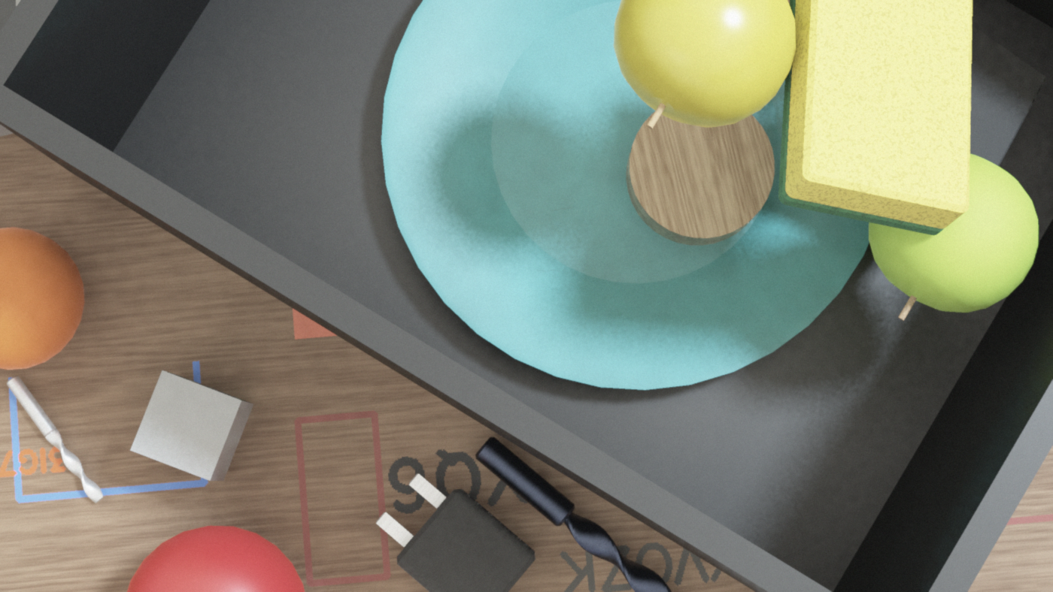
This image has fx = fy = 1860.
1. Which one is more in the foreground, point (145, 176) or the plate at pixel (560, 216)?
Point (145, 176).
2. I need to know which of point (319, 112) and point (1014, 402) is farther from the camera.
Point (319, 112).
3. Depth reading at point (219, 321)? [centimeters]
Approximately 83.5cm.
